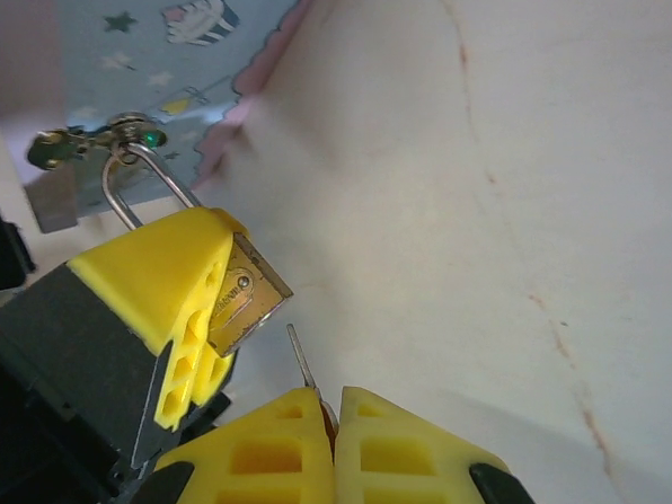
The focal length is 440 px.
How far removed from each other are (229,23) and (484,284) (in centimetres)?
8.4

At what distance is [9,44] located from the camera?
0.082 metres

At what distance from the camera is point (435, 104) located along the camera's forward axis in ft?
0.297

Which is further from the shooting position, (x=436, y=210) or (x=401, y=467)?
(x=436, y=210)

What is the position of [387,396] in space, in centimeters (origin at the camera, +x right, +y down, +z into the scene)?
(1.6, 4.6, 14.1)

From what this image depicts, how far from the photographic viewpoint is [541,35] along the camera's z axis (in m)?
0.070

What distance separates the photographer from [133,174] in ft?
0.550

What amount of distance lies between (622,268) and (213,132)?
13.7 centimetres

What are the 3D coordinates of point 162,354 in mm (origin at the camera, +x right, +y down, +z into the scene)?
(-44, 26, 111)

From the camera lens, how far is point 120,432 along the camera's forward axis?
114 millimetres

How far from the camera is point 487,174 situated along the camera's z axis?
0.282 feet

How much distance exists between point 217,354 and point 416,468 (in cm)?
8.7

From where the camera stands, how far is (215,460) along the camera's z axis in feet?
0.209

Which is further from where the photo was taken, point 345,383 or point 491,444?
point 345,383

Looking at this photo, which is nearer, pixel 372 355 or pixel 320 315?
pixel 372 355

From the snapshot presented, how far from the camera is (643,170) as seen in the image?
2.53 inches

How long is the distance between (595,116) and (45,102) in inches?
4.52

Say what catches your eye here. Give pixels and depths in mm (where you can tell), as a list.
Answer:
- key (299,362)
- padlock (249,300): 127 mm
- silver shackle (136,187): 186 mm
